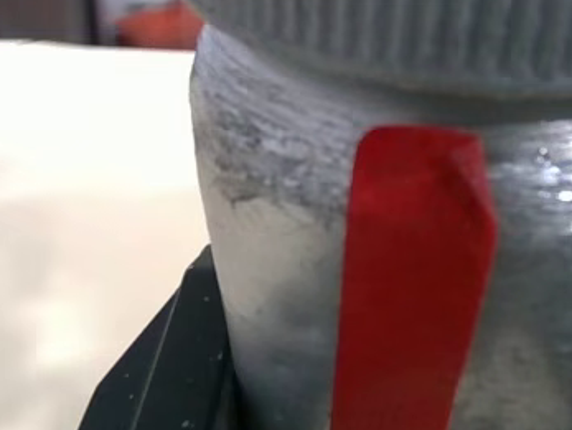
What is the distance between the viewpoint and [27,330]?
33.4cm

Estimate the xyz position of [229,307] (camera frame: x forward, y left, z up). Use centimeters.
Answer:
(6.2, 0.5, -0.9)

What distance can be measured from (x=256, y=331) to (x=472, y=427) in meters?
0.02

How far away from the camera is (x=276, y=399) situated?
6.1 centimetres

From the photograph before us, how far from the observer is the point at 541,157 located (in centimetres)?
5.0

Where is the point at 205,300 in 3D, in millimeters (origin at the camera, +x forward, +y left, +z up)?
(72, 9, -9)

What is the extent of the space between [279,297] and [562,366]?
25 millimetres

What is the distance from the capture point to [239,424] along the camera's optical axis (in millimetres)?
68

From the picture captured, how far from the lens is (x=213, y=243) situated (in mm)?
62

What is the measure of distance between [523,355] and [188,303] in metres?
0.04

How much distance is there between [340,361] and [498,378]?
13mm

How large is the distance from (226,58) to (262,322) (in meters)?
0.02

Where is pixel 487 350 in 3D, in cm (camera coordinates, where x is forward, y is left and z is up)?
(5.2, -1.6, -1.1)

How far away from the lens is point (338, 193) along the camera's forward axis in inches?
2.09

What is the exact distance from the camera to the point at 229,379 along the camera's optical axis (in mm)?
66

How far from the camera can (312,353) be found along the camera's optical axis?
5.6 cm

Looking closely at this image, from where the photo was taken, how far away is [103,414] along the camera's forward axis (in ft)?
0.20
